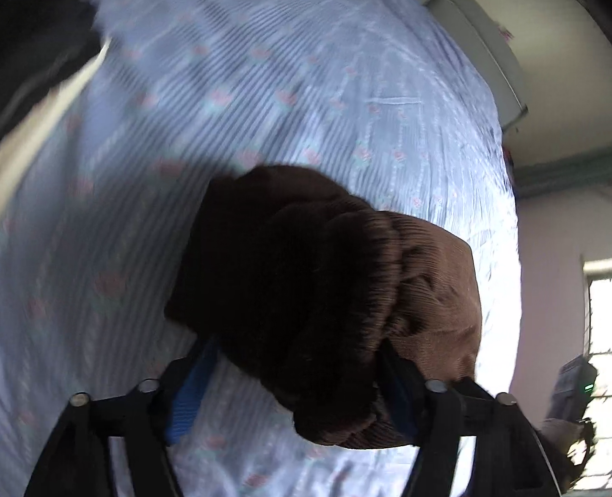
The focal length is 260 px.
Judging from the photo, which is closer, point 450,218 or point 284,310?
point 284,310

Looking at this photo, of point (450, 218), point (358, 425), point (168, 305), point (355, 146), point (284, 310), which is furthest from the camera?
point (450, 218)

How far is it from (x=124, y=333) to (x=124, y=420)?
98 mm

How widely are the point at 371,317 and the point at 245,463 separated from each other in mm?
175

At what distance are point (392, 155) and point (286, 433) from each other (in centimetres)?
33.0

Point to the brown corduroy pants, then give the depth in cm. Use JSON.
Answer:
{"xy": [329, 294], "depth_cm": 10.6}

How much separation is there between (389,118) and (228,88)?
22.9cm

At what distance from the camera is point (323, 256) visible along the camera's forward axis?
0.360 ft

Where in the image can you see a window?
(608, 362)

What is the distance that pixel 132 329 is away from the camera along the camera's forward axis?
0.132m

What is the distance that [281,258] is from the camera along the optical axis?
0.122 m

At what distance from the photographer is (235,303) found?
13.2cm

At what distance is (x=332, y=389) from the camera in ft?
0.326

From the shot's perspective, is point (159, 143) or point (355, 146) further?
point (355, 146)

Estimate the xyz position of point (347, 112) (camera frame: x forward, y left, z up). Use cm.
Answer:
(27.5, -5.1, 16.1)

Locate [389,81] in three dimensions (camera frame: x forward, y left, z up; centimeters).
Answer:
(35.6, -14.2, 28.3)

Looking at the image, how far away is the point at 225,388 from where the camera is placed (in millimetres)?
160

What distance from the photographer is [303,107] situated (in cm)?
23.9

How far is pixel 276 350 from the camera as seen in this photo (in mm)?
120
